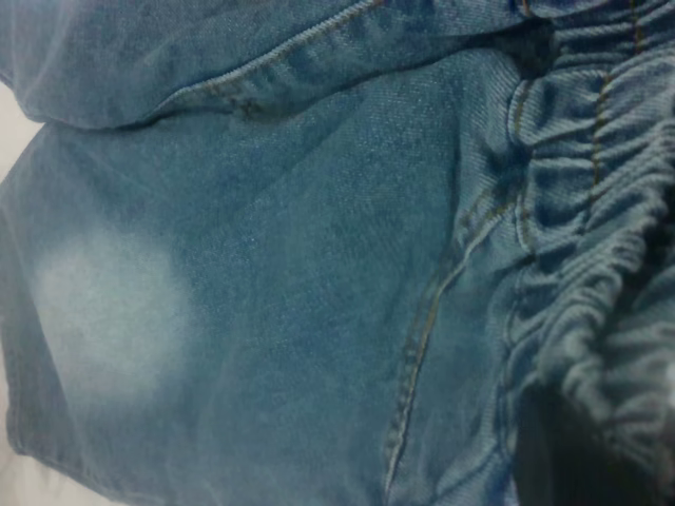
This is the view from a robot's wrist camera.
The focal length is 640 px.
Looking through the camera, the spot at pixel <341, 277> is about 10.2 inches away.
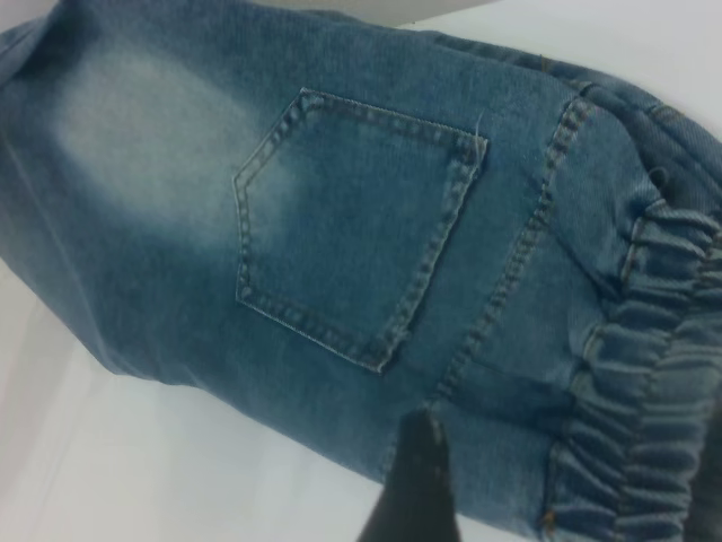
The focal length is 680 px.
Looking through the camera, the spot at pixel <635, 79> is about 13.3 inches away.
